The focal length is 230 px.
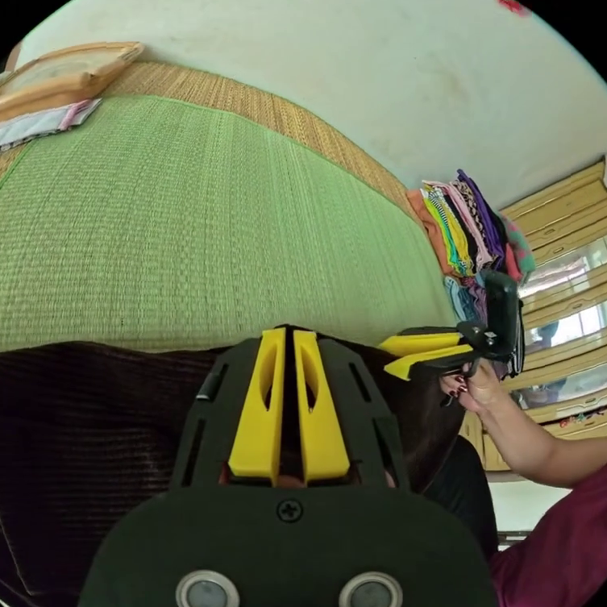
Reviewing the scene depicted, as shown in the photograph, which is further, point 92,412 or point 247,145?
point 247,145

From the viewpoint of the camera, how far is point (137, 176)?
15.16 inches

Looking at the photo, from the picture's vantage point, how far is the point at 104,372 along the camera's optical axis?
0.674 feet

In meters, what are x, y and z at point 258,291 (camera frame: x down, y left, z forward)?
(-0.027, 0.094, 0.472)

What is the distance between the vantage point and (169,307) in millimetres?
347

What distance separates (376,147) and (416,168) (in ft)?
1.509

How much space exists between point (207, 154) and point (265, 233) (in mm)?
299

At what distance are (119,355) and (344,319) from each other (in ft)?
1.706

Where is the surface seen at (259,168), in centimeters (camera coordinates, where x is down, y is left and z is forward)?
(-42.2, 12.6, 63.4)

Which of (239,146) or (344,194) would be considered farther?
(344,194)

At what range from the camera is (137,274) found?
33.0cm

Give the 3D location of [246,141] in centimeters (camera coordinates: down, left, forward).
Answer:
(-54.9, 17.8, 64.8)

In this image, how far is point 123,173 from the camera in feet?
1.201

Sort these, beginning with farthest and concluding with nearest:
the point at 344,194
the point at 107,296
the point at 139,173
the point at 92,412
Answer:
the point at 344,194, the point at 139,173, the point at 107,296, the point at 92,412

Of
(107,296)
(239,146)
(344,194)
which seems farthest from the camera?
(344,194)

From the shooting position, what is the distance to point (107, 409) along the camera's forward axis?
0.621 feet

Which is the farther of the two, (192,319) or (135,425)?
(192,319)

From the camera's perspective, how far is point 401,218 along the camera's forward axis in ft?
4.238

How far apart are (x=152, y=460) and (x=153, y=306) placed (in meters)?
0.242

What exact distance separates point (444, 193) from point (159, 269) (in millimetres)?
1871

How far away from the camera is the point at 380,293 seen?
0.785 meters

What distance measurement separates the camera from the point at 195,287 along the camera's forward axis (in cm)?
39.0

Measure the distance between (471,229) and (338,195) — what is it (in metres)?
1.145
